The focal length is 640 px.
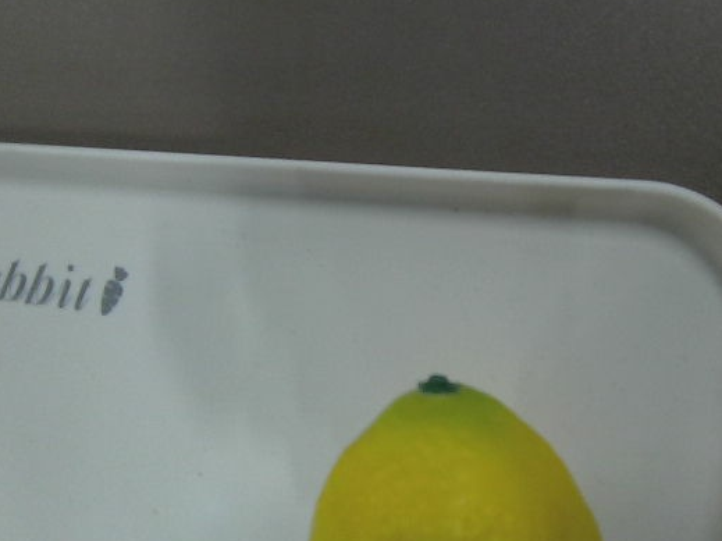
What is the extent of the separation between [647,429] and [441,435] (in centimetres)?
6.9

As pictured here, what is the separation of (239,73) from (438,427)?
5.13 inches

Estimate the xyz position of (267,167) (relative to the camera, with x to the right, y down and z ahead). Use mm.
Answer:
(-28, -31, 194)

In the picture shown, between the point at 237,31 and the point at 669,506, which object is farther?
the point at 237,31

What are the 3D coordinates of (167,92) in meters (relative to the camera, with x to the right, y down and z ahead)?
(-0.063, -0.058, 0.214)

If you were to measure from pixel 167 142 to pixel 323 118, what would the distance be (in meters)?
0.06

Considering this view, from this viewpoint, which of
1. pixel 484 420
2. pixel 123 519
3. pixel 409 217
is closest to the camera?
pixel 484 420

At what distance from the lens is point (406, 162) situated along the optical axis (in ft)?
0.63

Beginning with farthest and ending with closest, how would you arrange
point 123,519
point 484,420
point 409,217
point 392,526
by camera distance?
point 123,519, point 409,217, point 484,420, point 392,526

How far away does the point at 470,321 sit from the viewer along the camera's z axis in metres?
0.18

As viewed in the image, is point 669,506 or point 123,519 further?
point 123,519

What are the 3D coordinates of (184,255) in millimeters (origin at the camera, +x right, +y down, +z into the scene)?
(-57, -5, 212)

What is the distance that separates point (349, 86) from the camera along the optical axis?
19.6 cm

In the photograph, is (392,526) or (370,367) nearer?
(392,526)

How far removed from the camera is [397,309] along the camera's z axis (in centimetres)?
19.1

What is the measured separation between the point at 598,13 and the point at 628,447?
0.12m

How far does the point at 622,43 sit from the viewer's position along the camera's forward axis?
0.17 meters

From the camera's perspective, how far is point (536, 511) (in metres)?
0.13

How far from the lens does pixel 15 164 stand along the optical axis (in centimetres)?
22.6

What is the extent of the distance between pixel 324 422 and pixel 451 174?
8.5 centimetres

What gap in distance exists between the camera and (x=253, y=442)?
20.6cm

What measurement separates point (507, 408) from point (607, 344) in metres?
0.03

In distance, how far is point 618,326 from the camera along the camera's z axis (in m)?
0.17
